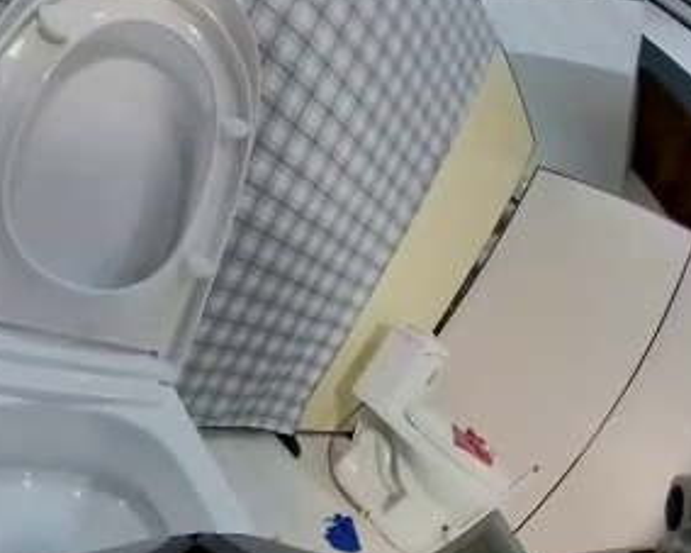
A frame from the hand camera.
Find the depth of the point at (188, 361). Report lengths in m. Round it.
0.87 m

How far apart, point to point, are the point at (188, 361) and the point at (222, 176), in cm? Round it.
59 cm

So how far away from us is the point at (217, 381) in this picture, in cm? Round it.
99 cm

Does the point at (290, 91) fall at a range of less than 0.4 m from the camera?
No

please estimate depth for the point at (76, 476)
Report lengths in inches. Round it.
13 in

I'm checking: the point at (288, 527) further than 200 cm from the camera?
No

